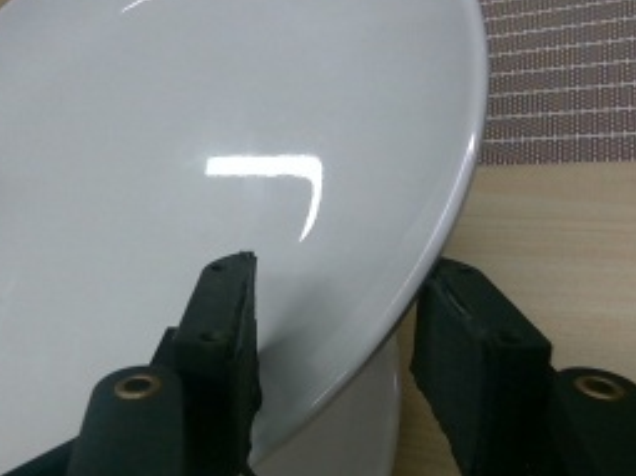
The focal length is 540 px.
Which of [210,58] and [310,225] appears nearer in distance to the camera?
[310,225]

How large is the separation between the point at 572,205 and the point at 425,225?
4.85 inches

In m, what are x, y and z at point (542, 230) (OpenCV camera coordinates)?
(0.077, -0.002, 0.191)

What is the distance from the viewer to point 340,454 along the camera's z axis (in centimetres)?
16.5

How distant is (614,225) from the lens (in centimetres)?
18.4

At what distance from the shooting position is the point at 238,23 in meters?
0.168

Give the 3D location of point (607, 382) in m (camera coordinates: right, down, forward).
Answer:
(0.037, 0.018, 0.070)

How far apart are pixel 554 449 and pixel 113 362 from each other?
0.325 ft

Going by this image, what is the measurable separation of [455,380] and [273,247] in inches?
2.22

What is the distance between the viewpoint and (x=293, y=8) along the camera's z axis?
15.8cm

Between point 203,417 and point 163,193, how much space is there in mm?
101

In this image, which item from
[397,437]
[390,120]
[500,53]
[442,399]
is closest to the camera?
[442,399]

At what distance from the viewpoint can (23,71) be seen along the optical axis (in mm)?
187

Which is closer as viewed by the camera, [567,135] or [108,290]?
[108,290]

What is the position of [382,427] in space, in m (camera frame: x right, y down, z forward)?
(0.020, 0.058, 0.165)

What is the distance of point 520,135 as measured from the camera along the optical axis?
21.7cm

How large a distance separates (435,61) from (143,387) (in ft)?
0.267

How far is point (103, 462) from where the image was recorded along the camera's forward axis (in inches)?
2.15

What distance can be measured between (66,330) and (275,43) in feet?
0.327

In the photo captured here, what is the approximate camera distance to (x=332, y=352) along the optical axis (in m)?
0.089

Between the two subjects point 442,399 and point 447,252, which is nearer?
point 442,399

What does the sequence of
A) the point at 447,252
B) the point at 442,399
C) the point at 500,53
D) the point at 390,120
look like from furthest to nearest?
the point at 500,53 → the point at 447,252 → the point at 390,120 → the point at 442,399

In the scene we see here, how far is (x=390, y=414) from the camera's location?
0.167 meters
